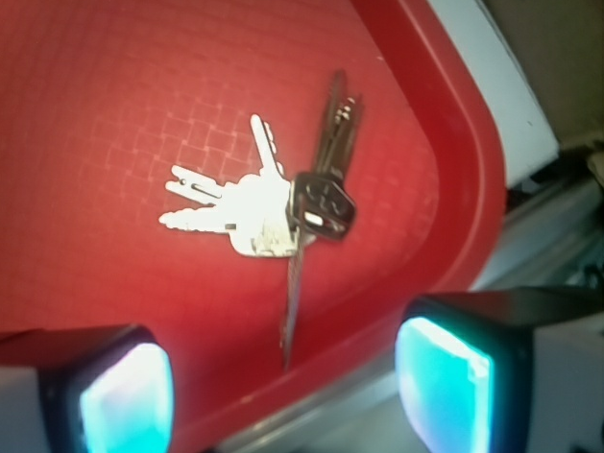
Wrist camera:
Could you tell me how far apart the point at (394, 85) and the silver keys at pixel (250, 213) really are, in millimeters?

74 millimeters

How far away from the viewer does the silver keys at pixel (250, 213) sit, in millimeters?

111 millimeters

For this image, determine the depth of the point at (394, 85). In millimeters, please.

122 millimeters

